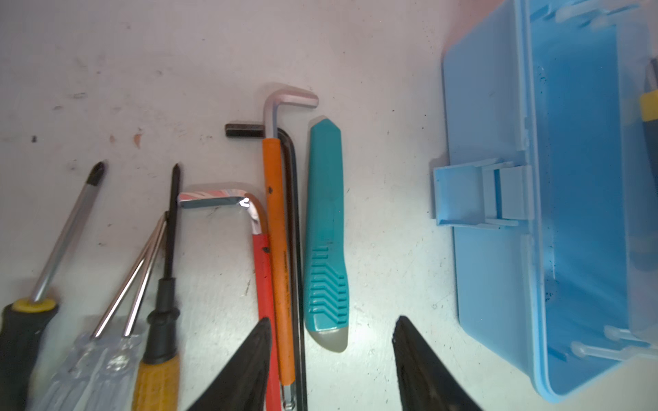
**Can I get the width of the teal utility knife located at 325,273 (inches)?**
Close to 1 inch.

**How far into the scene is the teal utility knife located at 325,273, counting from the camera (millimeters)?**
The teal utility knife located at 325,273 sits about 164 millimeters away.

